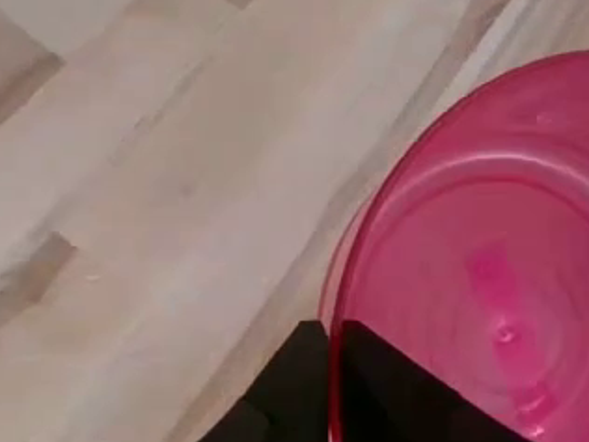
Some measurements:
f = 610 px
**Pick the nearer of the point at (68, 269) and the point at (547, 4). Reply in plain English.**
Looks like the point at (68, 269).

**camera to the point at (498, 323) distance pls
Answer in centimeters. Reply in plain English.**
Roughly 14 cm.

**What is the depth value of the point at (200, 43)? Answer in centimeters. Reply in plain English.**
The point at (200, 43) sits about 27 cm away.

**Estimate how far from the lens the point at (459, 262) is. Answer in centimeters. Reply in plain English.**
About 14 cm from the camera.

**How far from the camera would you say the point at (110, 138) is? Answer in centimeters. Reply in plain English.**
Maybe 25 cm.

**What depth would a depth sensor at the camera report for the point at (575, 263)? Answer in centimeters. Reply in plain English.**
14 cm or so.

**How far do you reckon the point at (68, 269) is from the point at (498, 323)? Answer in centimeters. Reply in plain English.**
approx 16 cm

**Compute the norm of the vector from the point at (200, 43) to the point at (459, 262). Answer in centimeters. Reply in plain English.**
17 cm or so.

